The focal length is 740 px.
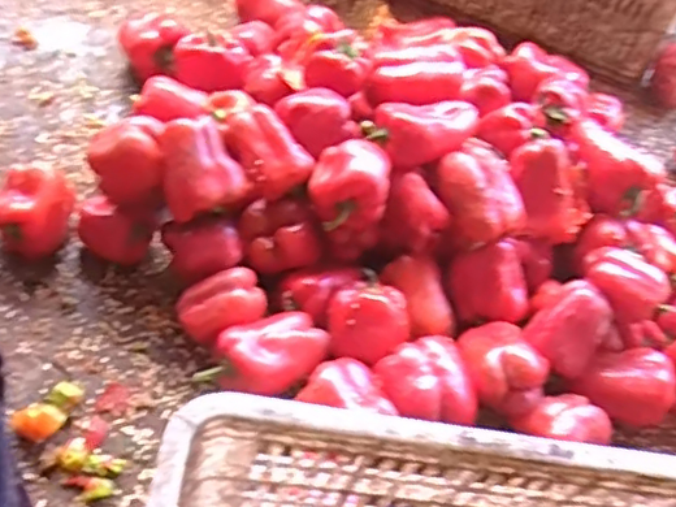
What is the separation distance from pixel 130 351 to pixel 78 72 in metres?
0.49

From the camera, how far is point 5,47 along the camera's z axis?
1128 millimetres

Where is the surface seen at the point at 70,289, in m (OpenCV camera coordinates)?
(-0.307, 0.041, 0.852)

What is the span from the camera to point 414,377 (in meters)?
0.73

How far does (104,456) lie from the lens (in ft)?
2.38

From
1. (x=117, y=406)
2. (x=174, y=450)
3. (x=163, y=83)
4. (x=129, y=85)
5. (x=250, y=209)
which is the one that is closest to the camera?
(x=174, y=450)

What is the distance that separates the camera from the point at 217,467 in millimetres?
541

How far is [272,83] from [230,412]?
62.8 centimetres

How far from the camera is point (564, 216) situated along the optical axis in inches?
34.33

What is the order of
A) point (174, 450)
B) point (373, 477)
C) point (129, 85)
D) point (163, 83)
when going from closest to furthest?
point (174, 450) → point (373, 477) → point (163, 83) → point (129, 85)

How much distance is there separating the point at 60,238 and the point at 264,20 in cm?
49.2

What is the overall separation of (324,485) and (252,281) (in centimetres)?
29.3

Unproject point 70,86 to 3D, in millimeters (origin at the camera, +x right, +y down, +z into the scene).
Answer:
(-386, -241, 1070)

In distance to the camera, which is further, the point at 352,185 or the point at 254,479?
the point at 352,185

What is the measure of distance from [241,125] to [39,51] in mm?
477

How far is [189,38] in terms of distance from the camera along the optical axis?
3.355ft

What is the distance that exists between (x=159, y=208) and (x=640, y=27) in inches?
32.57

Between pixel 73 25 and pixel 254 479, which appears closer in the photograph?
pixel 254 479

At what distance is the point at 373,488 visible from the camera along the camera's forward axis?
0.56m

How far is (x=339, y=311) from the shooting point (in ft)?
2.55

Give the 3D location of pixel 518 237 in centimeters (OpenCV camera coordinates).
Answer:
(21.1, -1.9, 86.0)

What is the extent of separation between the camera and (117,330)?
824 millimetres

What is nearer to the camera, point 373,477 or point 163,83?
point 373,477
